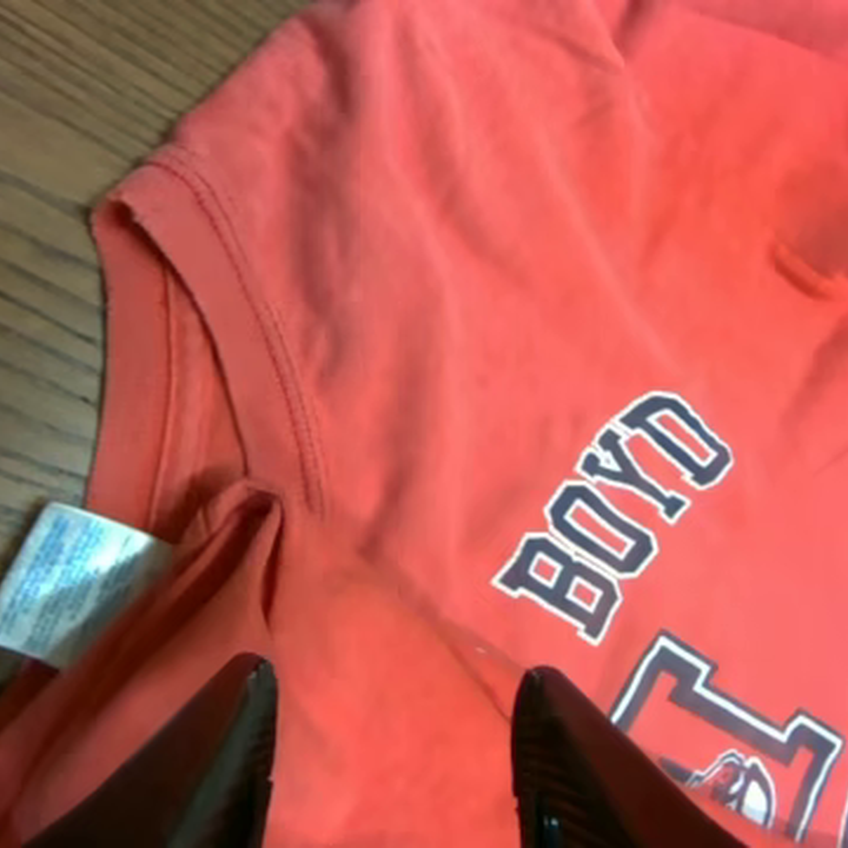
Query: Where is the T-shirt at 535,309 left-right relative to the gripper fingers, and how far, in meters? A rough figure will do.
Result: Roughly 0.04 meters right for the T-shirt at 535,309.
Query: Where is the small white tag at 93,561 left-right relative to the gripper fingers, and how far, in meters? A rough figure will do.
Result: Roughly 0.07 meters left for the small white tag at 93,561.
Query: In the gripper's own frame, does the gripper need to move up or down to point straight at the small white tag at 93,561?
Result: In gripper coordinates, pointing straight at the small white tag at 93,561 requires the gripper to move down.
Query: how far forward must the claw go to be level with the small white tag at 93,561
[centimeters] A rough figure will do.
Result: 7 centimeters.
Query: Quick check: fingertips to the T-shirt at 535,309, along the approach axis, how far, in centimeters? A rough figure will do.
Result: 15 centimeters along the approach axis.
